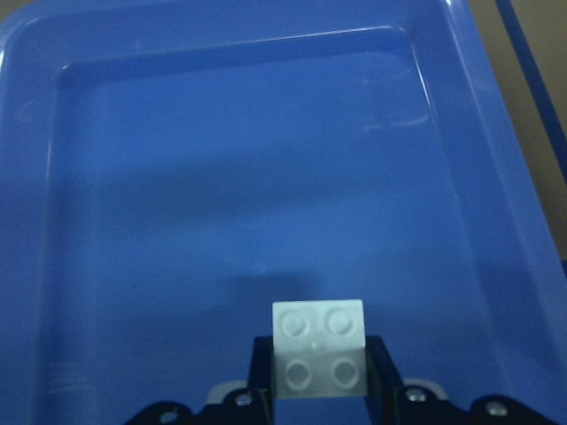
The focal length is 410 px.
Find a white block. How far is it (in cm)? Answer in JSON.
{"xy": [320, 340], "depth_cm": 14.0}
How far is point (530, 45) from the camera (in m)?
0.250
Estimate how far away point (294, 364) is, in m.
0.138
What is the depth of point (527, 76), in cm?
24.3
